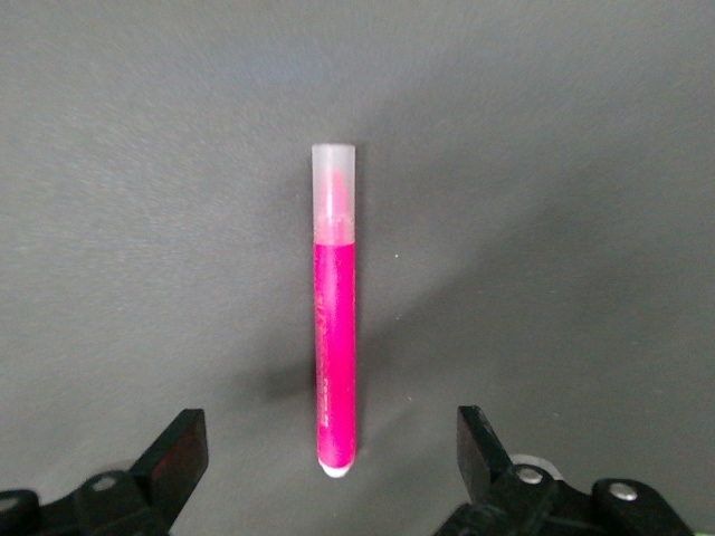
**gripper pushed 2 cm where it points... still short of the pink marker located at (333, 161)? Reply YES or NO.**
NO

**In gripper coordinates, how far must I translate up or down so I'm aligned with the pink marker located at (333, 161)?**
10.4 cm up

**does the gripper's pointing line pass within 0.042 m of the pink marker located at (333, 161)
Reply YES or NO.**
NO

